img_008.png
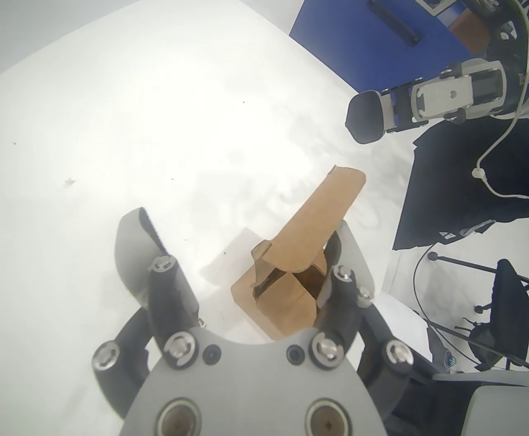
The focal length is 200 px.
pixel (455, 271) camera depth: 137.4 centimeters
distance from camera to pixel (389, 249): 32.3 centimeters
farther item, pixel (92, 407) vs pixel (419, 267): pixel (419, 267)
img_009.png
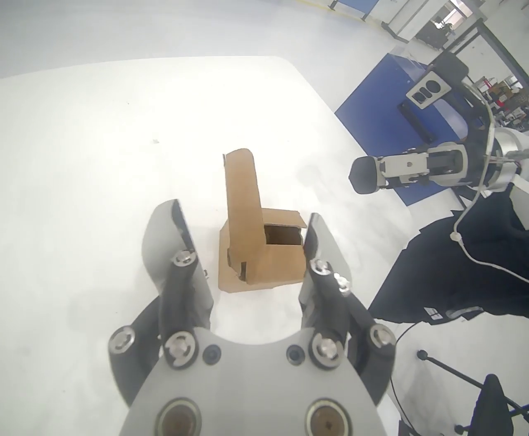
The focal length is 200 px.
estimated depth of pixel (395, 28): 437.2 centimeters
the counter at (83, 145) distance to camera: 25.2 centimeters
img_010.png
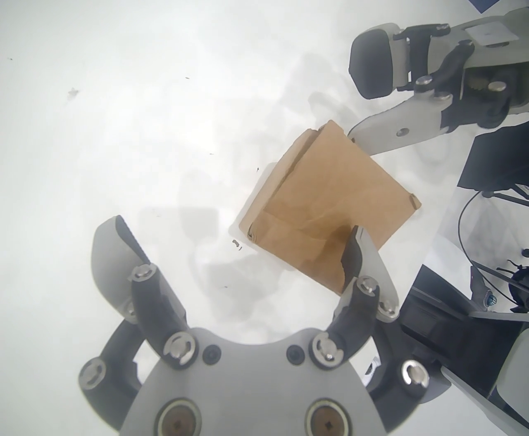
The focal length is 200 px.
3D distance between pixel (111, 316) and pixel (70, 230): 8.9 centimeters
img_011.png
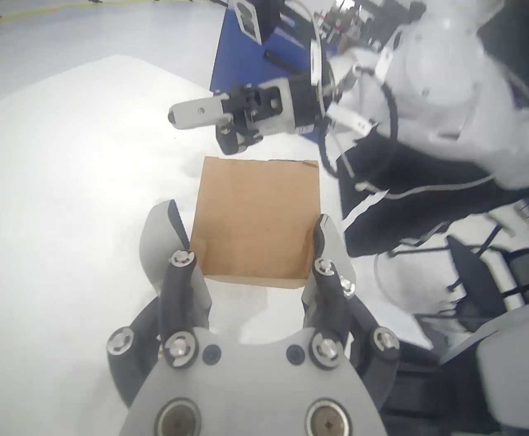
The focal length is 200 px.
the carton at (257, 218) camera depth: 12.6 centimeters
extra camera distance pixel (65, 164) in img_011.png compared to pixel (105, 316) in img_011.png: 6.6 centimeters
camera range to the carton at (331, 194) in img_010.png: 12.1 centimeters
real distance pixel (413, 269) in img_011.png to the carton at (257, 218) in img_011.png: 185.9 centimeters
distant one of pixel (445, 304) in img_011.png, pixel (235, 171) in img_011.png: pixel (445, 304) in img_011.png
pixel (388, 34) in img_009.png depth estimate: 453.2 centimeters
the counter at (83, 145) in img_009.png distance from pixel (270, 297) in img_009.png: 32.8 centimeters
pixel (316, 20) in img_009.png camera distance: 291.3 centimeters
